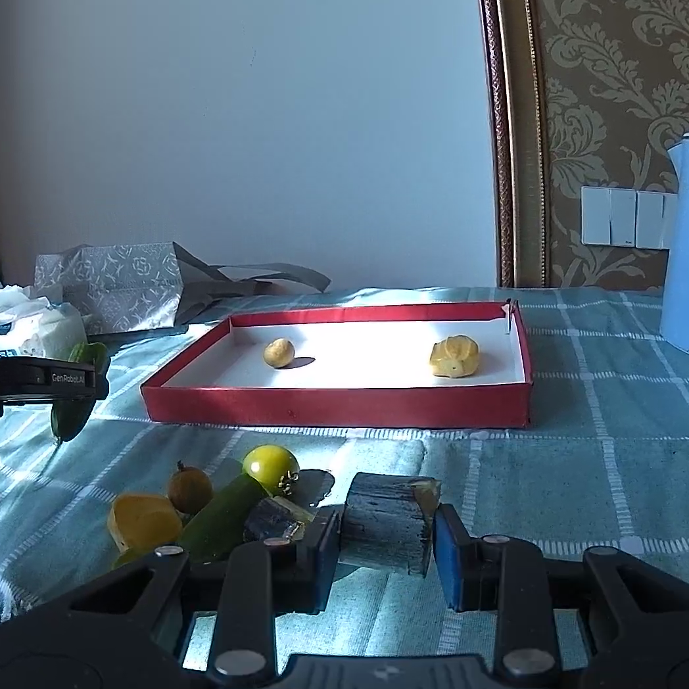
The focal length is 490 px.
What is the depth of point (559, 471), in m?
0.29
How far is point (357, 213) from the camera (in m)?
0.81
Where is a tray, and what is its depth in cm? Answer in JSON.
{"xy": [338, 407], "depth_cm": 35.1}
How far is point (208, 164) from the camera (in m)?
0.81
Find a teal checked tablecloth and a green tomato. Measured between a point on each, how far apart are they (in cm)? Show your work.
Teal checked tablecloth: at (686, 489), depth: about 25.9 cm
Green tomato: at (270, 466), depth: about 28.0 cm
Offset in the image plane: about 25.3 cm
Depth offset = 28.0 - 25.9 = 2.1 cm
Distance = sqrt(offset in the image plane^2 + depth offset^2) = sqrt(25.3^2 + 2.1^2) = 25.4 cm
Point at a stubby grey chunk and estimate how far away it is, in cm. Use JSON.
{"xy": [384, 509], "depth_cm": 13.3}
